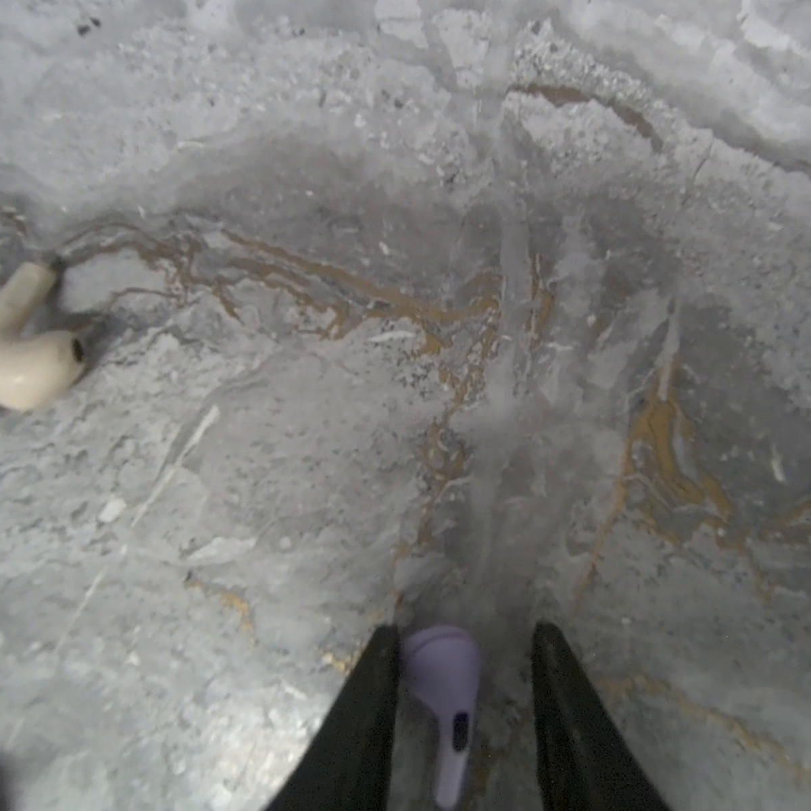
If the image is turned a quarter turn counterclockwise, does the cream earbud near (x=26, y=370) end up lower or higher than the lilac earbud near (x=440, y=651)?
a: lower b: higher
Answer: a: lower
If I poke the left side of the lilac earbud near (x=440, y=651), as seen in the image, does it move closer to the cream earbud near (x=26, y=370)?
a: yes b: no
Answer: b: no
